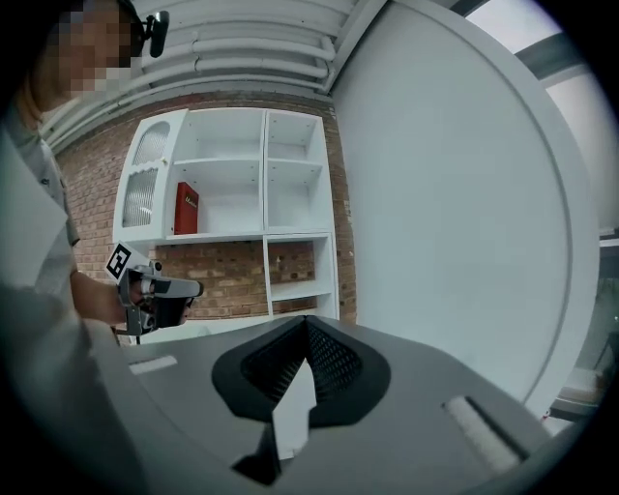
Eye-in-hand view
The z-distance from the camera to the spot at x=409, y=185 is 55.4 cm.
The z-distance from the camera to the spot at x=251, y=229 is 75.8 cm.
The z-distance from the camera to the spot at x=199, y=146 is 65.6 cm.
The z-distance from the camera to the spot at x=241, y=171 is 61.0 cm.
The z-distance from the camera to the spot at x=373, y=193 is 78.2 cm.
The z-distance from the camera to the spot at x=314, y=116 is 64.1 cm.
